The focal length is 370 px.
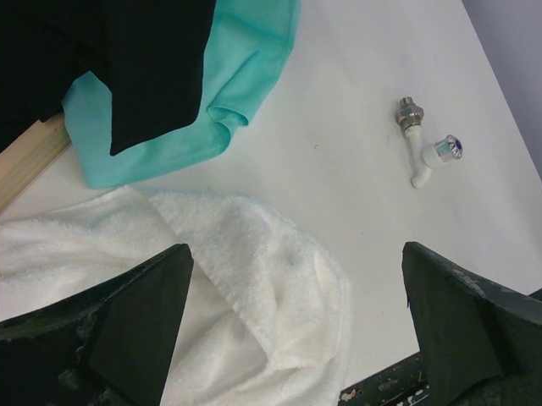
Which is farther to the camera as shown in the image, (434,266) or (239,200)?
(239,200)

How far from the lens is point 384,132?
57.0 centimetres

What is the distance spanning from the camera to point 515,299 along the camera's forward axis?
84 mm

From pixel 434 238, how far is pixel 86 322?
1.789ft

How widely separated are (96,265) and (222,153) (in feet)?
0.623

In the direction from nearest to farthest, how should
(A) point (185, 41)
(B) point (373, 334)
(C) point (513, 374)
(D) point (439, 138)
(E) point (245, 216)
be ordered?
(C) point (513, 374) → (A) point (185, 41) → (E) point (245, 216) → (B) point (373, 334) → (D) point (439, 138)

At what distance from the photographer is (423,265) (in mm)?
120

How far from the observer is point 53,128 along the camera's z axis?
34.5 cm

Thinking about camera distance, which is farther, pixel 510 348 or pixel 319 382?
pixel 319 382

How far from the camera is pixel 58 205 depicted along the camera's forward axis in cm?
37.2

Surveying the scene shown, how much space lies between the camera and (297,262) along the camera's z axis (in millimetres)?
357

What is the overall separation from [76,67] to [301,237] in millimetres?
249

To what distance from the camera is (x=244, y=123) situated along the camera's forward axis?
472 millimetres

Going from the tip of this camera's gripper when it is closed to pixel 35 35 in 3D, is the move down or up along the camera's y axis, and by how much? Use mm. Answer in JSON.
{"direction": "up", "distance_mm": 145}

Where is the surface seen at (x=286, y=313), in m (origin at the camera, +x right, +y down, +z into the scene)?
(0.015, 0.104, 0.343)

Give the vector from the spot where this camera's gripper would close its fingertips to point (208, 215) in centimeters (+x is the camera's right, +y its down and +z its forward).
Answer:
(-7.0, -0.7, 21.1)

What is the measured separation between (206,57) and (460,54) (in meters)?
0.548

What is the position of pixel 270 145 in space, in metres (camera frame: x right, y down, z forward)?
(0.000, -0.075, 0.485)

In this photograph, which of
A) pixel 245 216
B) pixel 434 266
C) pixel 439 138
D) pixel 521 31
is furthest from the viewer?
pixel 521 31

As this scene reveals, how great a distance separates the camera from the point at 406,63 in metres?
0.644

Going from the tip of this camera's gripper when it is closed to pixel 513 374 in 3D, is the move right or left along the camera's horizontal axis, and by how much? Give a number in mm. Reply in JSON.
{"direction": "right", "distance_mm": 37}

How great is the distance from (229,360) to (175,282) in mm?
245

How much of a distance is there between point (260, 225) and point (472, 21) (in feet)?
2.650

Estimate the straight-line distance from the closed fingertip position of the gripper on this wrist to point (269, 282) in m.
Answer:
0.192

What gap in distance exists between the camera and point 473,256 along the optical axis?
0.560 meters

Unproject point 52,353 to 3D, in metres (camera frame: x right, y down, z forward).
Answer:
(-0.039, 0.027, 0.069)

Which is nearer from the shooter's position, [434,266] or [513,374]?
[513,374]
